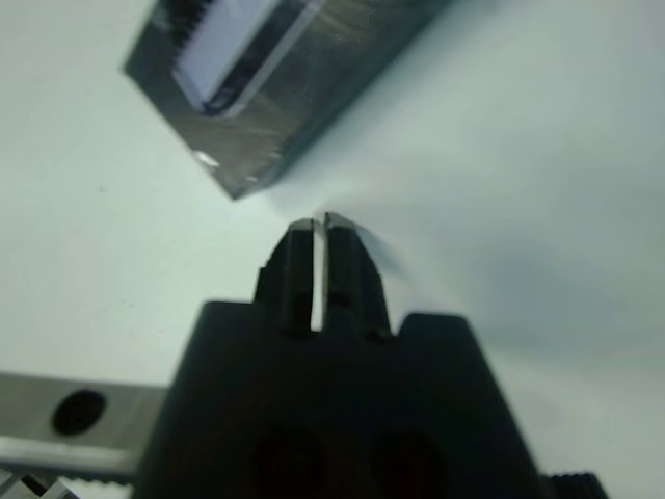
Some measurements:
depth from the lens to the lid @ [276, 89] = 8.2 cm
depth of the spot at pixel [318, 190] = 10.9 cm
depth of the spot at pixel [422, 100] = 8.9 cm
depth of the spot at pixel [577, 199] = 8.5 cm
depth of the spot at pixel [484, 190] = 9.2 cm
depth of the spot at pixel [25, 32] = 12.8 cm
